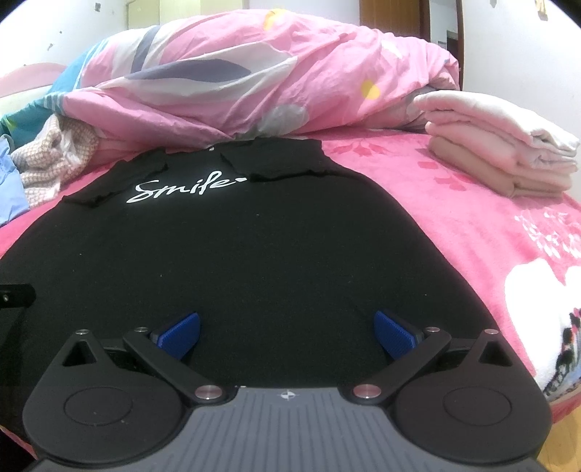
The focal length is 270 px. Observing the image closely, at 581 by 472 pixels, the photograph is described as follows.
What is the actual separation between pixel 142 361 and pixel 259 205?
191 millimetres

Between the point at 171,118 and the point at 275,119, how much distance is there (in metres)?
0.197

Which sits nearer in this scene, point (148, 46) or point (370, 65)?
point (148, 46)

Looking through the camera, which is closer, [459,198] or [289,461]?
[289,461]

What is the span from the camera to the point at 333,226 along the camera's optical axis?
8.17 inches

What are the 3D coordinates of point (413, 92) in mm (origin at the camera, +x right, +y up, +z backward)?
(307, 389, -545)

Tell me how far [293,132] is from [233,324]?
17.78 inches

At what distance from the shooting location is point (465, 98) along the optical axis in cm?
29.7

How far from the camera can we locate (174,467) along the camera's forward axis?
3.2 centimetres

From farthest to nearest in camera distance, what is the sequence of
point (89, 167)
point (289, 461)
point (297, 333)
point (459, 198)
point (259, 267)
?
1. point (89, 167)
2. point (459, 198)
3. point (259, 267)
4. point (297, 333)
5. point (289, 461)

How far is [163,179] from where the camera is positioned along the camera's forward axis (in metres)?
0.347

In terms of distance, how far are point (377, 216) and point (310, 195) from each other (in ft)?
0.237

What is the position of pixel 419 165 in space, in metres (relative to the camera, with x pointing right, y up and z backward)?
(0.210, 0.135, -0.391)

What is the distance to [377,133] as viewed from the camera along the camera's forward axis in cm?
56.1

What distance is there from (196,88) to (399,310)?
1.596 ft

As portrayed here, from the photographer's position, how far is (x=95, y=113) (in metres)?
0.387

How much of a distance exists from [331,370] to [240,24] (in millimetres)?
586

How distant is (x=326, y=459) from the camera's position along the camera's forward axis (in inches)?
1.47

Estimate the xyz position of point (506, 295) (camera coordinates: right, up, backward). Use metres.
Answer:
(0.149, -0.032, -0.142)

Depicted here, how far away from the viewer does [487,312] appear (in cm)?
11.4

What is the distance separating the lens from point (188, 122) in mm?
441

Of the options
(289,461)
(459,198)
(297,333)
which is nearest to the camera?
(289,461)

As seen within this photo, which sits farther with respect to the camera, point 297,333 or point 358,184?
point 358,184
